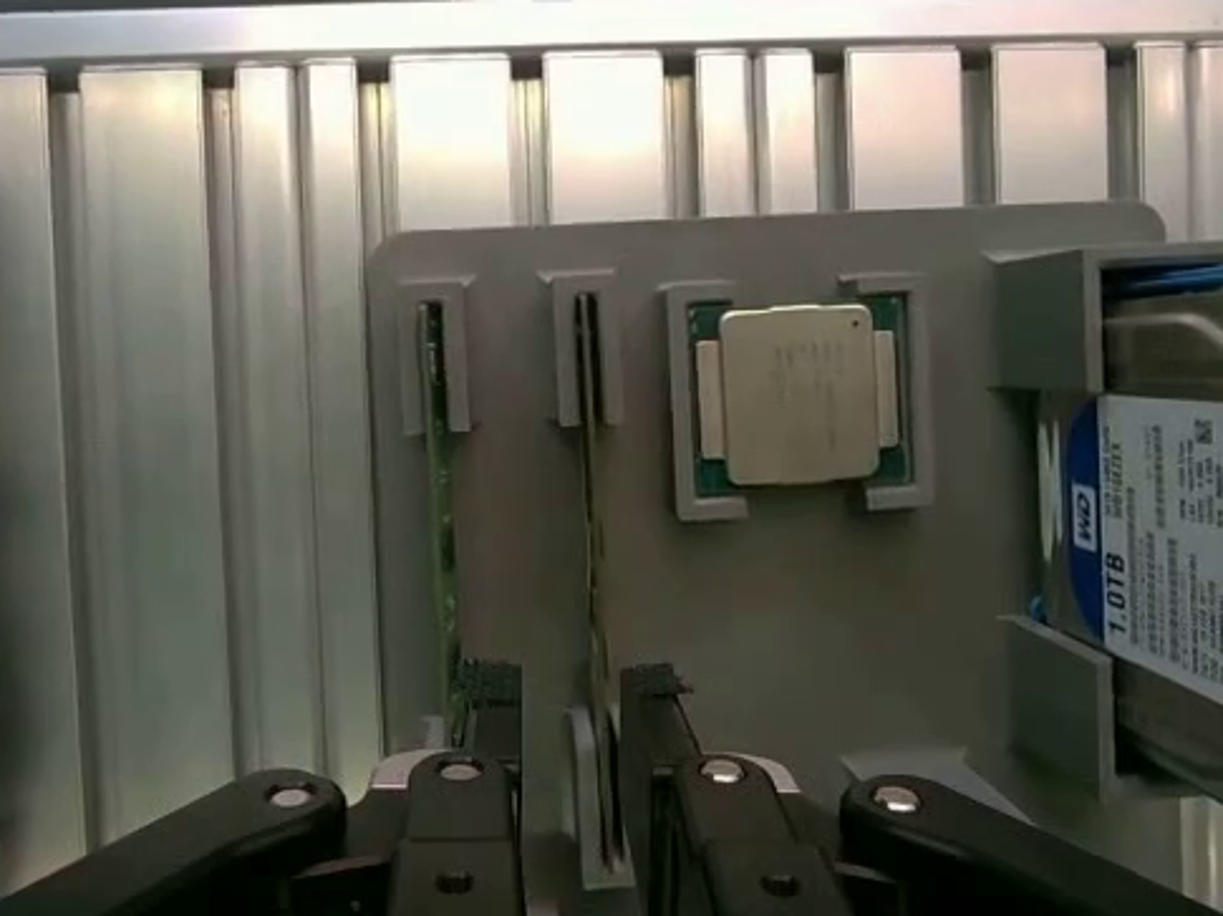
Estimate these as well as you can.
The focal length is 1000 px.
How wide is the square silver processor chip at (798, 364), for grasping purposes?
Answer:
1.5 inches
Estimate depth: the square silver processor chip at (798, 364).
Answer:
9.5 inches
